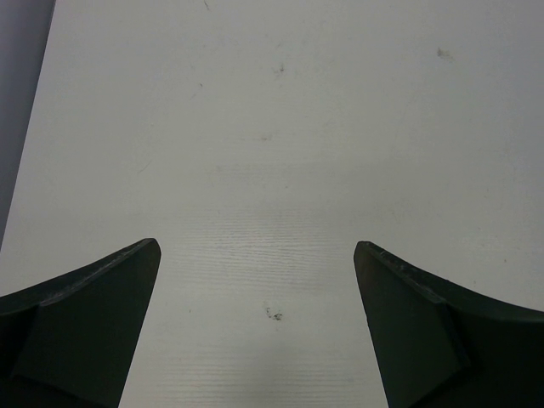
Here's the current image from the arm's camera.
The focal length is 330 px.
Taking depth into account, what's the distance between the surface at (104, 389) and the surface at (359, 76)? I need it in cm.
37.6 cm
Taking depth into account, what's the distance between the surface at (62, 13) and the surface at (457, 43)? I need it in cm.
48.3 cm
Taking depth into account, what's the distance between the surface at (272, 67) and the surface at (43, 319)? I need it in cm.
36.5 cm
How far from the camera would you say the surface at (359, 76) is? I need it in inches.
14.8 in
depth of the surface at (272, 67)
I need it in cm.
38.2 cm
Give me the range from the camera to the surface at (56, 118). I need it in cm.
37.2 cm
